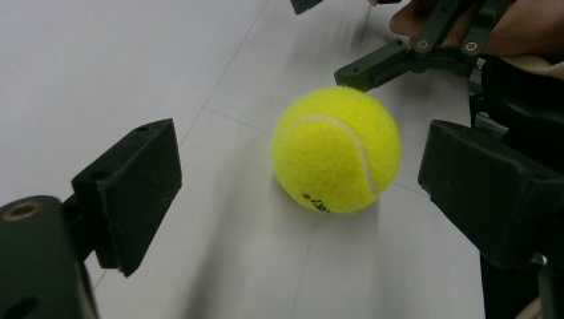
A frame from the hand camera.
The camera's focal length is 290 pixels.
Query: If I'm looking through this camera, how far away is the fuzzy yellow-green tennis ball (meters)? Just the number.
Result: 0.125
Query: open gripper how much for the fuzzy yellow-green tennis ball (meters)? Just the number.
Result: 0.061
